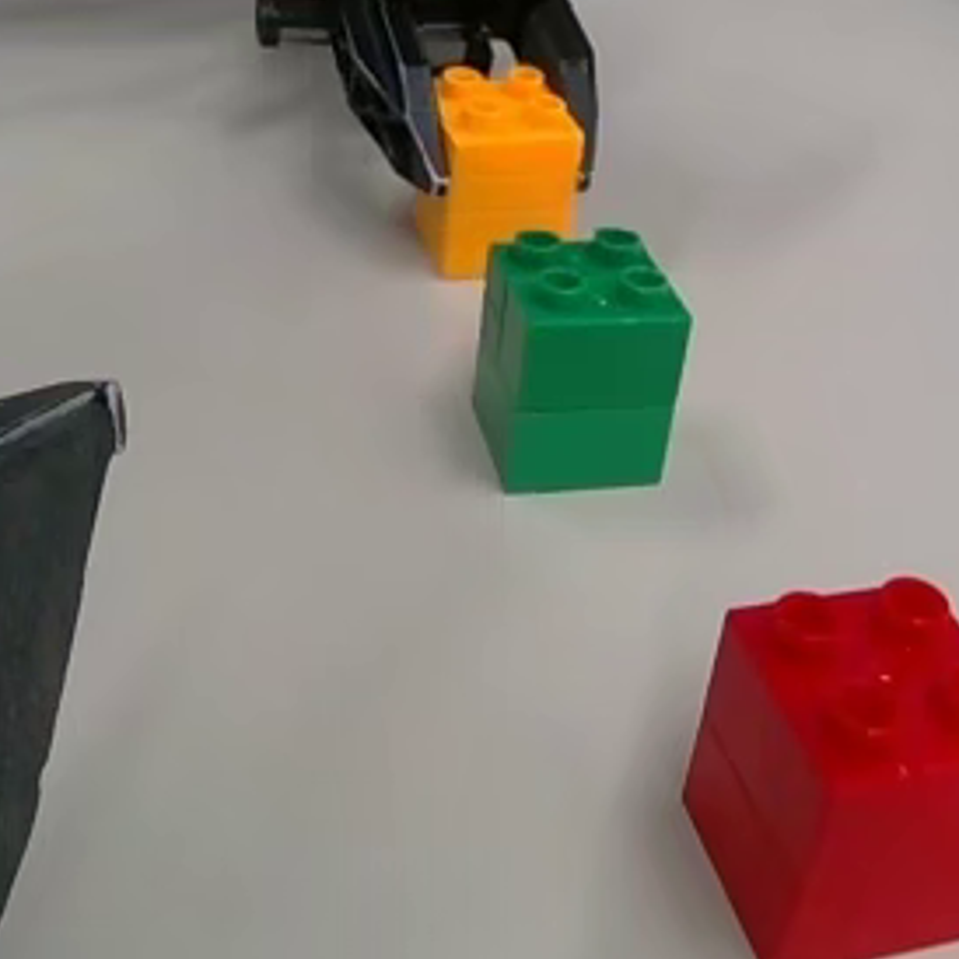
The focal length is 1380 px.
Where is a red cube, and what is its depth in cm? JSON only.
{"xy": [866, 771], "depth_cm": 16.0}
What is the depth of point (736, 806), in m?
0.181
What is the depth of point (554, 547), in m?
0.247
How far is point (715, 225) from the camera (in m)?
0.365
